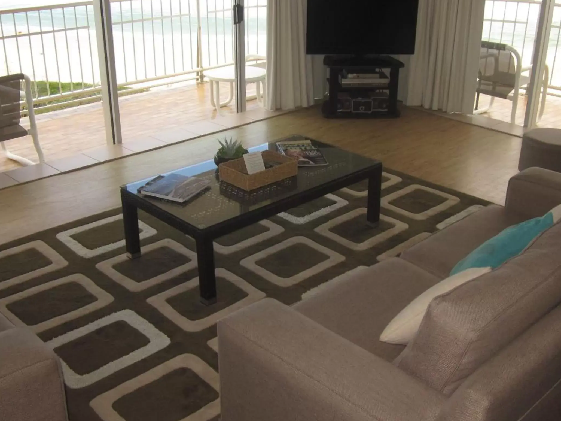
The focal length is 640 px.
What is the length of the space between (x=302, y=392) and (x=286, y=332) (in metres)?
0.20

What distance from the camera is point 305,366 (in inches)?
68.5

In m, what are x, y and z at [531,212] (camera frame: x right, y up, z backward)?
(1.19, -0.01, -2.99)

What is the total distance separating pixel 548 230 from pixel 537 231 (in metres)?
0.20

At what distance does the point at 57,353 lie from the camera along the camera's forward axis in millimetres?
2832

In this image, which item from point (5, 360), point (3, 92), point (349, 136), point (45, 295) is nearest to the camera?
point (5, 360)

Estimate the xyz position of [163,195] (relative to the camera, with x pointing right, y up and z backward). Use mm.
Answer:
(-593, 78, -3278)

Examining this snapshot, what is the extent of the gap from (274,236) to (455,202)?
50.5 inches

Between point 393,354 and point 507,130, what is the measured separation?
410 centimetres

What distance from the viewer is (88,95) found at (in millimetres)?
6452

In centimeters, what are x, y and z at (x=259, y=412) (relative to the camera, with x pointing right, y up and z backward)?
(-6, -60, -192)

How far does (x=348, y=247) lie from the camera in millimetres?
3657

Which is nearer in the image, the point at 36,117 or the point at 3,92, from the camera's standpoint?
the point at 3,92

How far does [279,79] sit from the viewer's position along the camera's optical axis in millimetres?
6146

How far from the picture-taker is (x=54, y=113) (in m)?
6.26

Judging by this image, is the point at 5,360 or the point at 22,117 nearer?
the point at 5,360

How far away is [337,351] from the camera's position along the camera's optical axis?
5.83ft

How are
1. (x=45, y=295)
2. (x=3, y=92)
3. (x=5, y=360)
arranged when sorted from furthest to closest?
1. (x=3, y=92)
2. (x=45, y=295)
3. (x=5, y=360)

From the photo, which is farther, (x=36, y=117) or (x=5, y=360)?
(x=36, y=117)

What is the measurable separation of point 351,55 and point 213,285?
3.64m

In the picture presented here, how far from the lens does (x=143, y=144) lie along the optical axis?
207 inches

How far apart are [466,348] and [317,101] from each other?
5215 mm

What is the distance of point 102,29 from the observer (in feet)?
15.9
